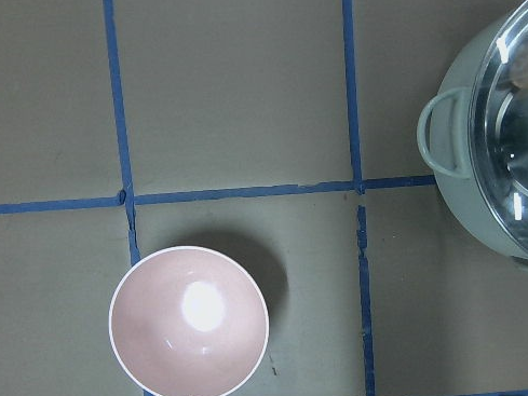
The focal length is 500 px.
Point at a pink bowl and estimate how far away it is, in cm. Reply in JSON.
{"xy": [188, 321], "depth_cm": 52.9}
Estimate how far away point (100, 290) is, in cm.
53.3
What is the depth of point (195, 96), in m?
0.51
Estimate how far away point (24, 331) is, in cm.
53.7
